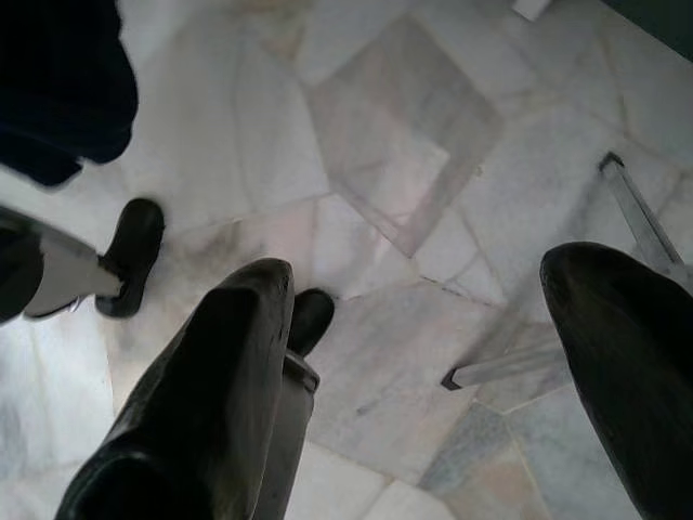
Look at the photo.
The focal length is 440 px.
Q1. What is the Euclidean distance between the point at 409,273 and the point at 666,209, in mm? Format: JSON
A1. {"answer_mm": 382}

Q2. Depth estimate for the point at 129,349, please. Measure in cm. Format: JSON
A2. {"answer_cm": 66.3}

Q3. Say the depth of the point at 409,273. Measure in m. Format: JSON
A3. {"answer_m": 0.645}

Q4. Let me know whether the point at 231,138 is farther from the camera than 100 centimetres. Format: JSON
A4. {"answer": false}

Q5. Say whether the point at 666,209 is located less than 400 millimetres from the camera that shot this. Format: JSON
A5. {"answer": false}

